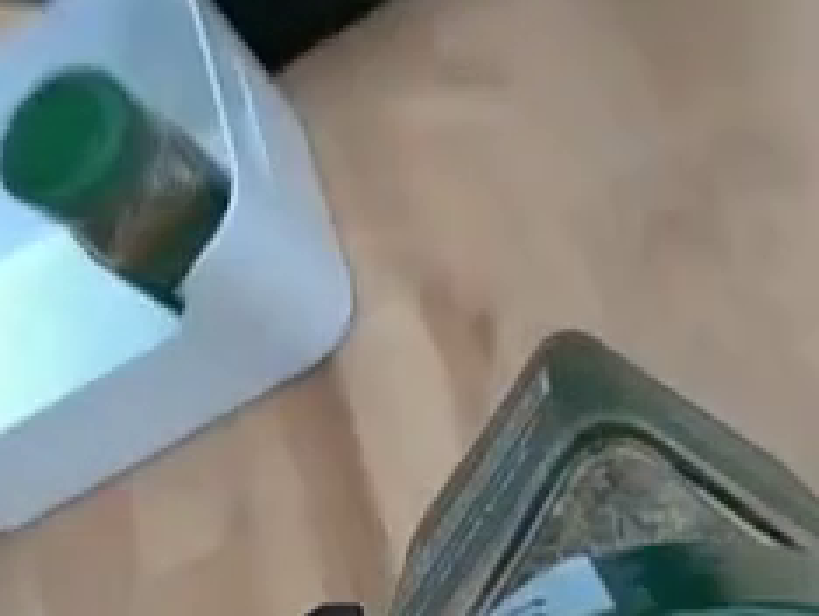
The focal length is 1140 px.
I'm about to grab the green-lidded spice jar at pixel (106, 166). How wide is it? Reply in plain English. The green-lidded spice jar at pixel (106, 166) measures 4.2 centimeters across.
